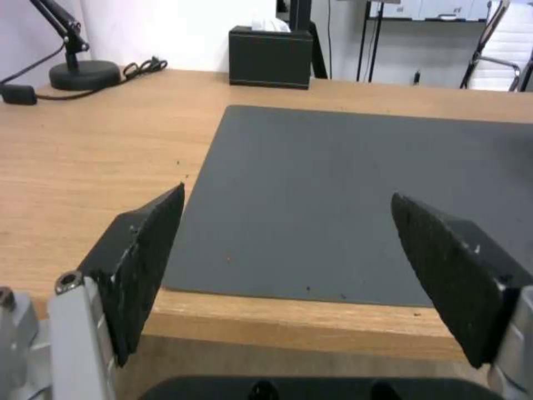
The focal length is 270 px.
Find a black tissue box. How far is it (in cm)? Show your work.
Position in the image: (265, 59)
Edges: (229, 54), (310, 60)
Span in the image = sqrt((310 - 229)^2 + (60 - 54)^2) = 81 px
Physical span: about 19.5 cm
Distance = focal length * physical span / span in the image = 270 * 19.5 / 81 = 65.0 cm
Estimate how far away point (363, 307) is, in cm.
21.2
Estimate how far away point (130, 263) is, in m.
0.083
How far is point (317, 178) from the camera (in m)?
0.350
